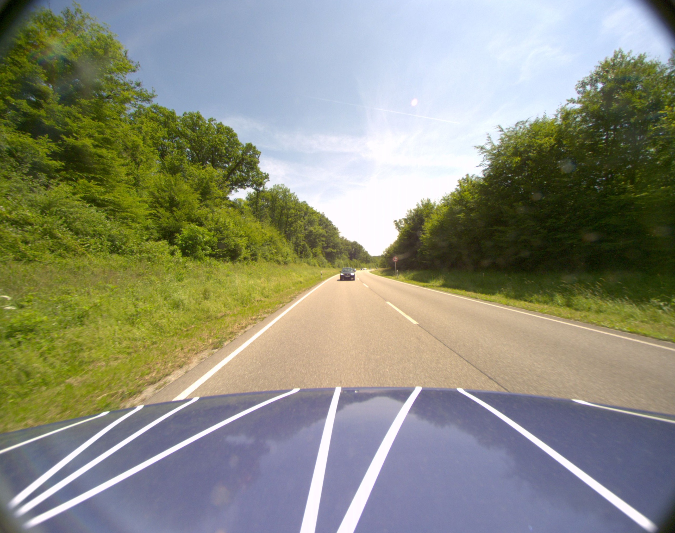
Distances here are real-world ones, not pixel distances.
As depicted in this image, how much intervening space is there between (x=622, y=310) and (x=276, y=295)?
1471 cm

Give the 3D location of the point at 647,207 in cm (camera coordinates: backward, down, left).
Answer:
(-926, -241, -1206)

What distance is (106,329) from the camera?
534cm

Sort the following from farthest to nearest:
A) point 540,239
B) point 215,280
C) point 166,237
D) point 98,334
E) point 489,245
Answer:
point 489,245, point 166,237, point 540,239, point 215,280, point 98,334

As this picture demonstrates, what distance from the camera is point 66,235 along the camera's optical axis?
8597 millimetres

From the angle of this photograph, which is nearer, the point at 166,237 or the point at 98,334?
the point at 98,334

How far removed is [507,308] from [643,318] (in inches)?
124

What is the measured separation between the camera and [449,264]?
106 feet

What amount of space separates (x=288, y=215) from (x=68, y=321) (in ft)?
184

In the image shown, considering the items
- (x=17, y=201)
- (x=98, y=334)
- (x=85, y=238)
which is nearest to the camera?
(x=98, y=334)

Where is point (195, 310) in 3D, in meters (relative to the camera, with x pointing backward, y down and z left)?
(-7.64, 1.32, 4.63)

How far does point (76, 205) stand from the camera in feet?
29.5

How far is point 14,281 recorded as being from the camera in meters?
6.24

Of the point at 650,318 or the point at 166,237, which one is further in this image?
the point at 166,237

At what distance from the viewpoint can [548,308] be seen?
9381 millimetres

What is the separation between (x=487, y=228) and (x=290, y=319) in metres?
20.0

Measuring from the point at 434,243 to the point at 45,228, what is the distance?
3362cm

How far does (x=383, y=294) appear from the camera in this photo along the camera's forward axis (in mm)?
14033

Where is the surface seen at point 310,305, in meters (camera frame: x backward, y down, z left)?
(-10.50, 1.61, 1.27)

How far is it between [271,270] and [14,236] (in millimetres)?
18154

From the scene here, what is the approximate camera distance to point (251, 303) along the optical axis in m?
11.0

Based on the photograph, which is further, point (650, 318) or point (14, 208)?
point (14, 208)

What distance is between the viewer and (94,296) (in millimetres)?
6549
